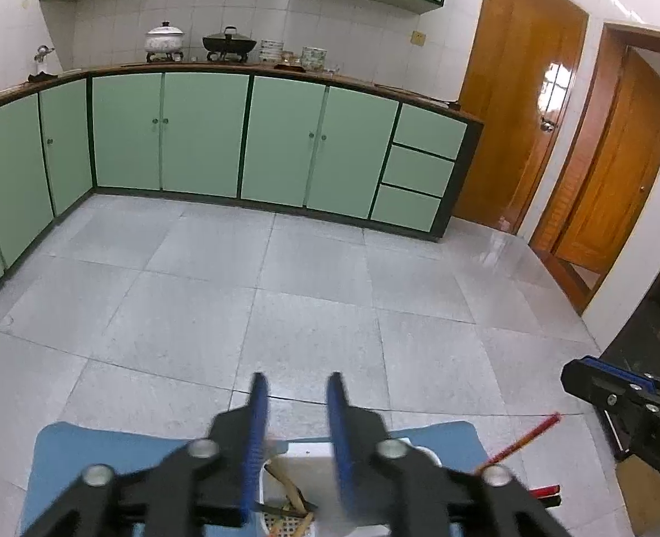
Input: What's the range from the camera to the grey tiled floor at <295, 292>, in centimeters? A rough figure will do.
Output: 140
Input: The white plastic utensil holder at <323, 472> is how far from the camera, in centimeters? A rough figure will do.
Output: 24
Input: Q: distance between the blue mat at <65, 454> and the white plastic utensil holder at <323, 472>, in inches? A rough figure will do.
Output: 12
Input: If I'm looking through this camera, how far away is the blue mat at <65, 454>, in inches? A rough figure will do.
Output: 10
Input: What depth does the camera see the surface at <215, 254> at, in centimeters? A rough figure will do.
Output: 150
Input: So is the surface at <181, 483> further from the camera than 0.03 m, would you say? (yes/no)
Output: yes
